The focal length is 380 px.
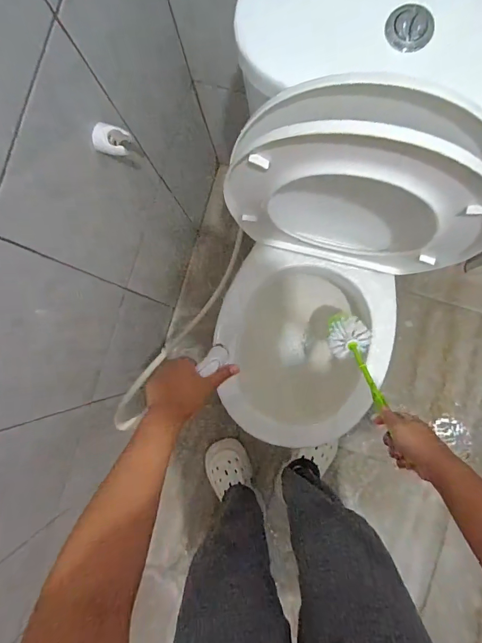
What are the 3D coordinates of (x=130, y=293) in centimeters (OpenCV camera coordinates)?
(-23.9, -6.2, 81.9)

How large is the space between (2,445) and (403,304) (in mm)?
1036

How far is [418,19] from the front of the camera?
1.254 feet

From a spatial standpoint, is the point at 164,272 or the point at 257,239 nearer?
the point at 257,239

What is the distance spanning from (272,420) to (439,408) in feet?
2.020

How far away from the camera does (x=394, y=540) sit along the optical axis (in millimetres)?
1096

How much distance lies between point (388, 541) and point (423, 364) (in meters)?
0.523

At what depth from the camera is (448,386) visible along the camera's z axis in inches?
44.13

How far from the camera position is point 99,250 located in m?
0.657

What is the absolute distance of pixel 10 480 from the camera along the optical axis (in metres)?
0.592

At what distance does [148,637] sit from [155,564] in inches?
6.77

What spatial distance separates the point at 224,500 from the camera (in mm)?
1037

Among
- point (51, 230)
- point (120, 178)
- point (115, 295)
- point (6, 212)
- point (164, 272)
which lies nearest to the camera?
point (6, 212)

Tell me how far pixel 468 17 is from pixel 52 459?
0.861 m

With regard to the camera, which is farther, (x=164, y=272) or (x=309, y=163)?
(x=164, y=272)

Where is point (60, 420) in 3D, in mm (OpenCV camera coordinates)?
(-326, 178, 682)

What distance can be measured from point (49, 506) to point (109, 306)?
0.381 m

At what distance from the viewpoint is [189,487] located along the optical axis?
3.843 feet

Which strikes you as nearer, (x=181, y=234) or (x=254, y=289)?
(x=254, y=289)

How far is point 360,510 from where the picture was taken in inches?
43.32

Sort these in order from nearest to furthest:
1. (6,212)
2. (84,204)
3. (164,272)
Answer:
1. (6,212)
2. (84,204)
3. (164,272)

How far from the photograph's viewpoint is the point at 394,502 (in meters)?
1.104

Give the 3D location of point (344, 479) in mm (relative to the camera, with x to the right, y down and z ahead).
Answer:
(304, 462, 1105)
